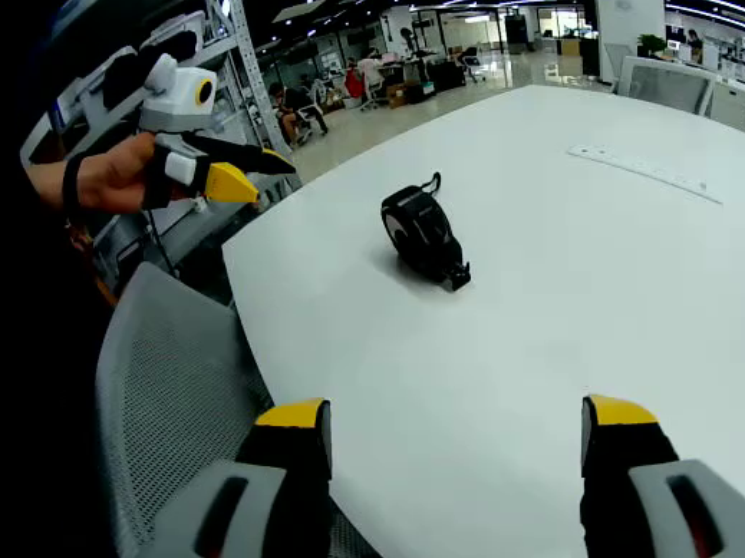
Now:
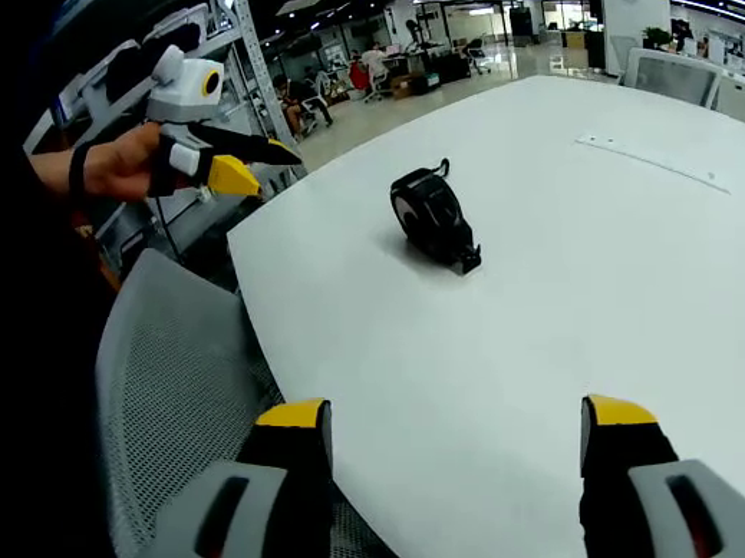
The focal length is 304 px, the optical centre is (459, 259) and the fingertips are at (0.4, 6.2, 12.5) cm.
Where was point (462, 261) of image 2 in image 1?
[451, 278]
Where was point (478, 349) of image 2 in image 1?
[470, 363]
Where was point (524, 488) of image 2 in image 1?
[520, 494]
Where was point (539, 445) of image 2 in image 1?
[535, 451]
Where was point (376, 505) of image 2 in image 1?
[372, 514]
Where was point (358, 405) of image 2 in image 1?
[354, 414]
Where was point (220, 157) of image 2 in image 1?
[217, 164]
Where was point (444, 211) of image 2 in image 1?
[433, 229]
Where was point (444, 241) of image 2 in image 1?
[434, 259]
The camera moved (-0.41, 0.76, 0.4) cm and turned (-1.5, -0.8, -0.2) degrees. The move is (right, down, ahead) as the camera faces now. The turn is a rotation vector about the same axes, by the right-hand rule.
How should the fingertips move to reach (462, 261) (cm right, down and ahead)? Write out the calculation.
Same point in image 1: (451, 278)
Lens distortion: small
With the camera's turn undone = (451, 278) rotated by (1.5, 0.8, 0.2) degrees = (455, 270)
Disparity in y = 270 − 261 = 9 px, too small to triangulate
Depth by eye ≈ 29.7 cm
Right of the camera = (x − centre x) × depth / focal length = (462 − 459) × 29.7 / 304 = 0.3 cm
Down from the camera = (y − centre y) × depth / focal length = (261 − 259) × 29.7 / 304 = 0.2 cm
From the fingertips = (right, down, depth) − fingertips = (0.3, 0.2, 29.7) − (0.4, 6.2, 12.5) = (-0.1, -6.0, 17.2) cm
Would the fingertips close on that exact spot? no
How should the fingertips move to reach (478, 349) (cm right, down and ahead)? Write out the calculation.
Same point in image 1: (470, 363)
Lens distortion: small
With the camera's turn undone = (470, 363) rotated by (1.5, 0.8, 0.2) degrees = (474, 354)
Disparity in y = 354 − 349 = 5 px, too small to triangulate
Depth by eye ≈ 23.7 cm
Right of the camera ≈ 1.6 cm
Down from the camera ≈ 7.2 cm
From the fingertips = (right, down, depth) − fingertips = (1.6, 7.2, 23.7) − (0.4, 6.2, 12.5) = (1.2, 1.0, 11.2) cm
Would the fingertips close on that exact spot? no
